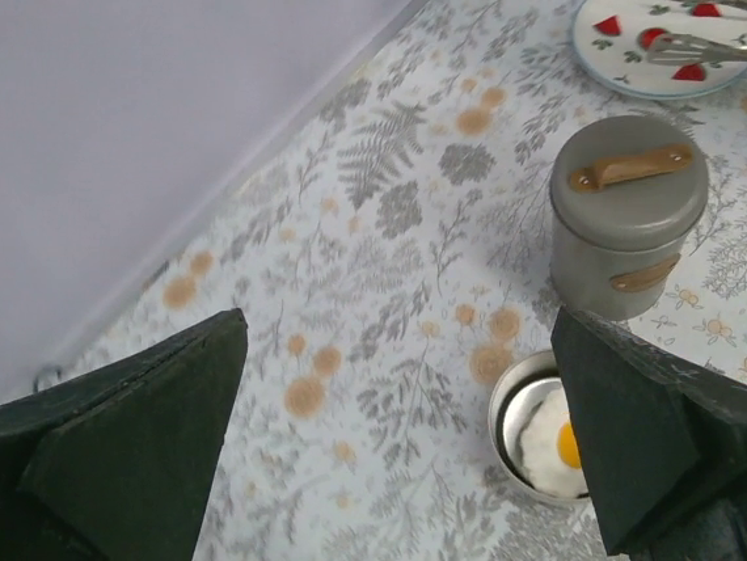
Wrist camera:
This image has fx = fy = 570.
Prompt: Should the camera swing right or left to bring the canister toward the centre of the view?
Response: right

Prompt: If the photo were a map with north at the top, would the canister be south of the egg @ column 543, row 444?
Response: no

